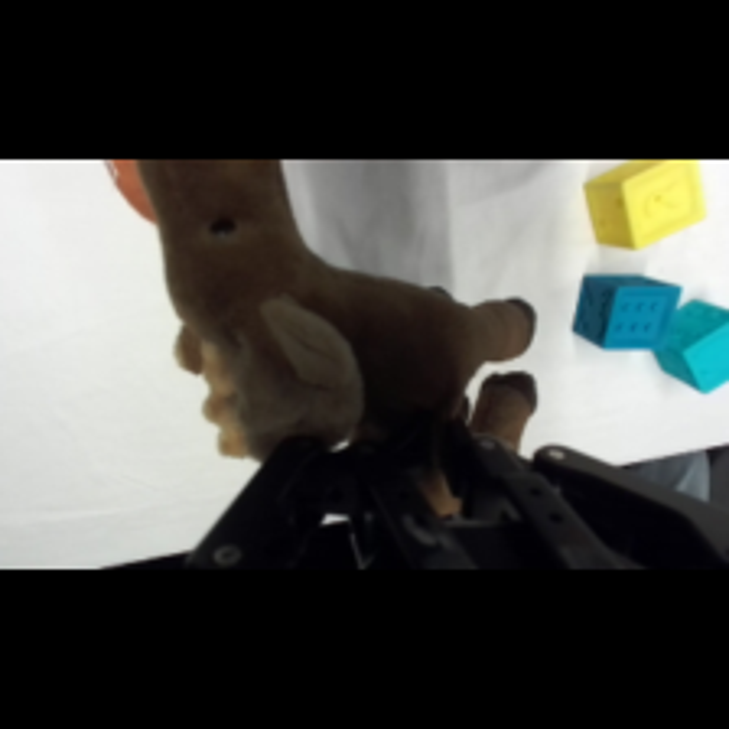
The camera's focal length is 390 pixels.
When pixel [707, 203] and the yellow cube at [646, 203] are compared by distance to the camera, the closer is the yellow cube at [646, 203].
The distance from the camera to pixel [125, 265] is 35.6 centimetres.
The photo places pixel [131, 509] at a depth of 46.6 centimetres.
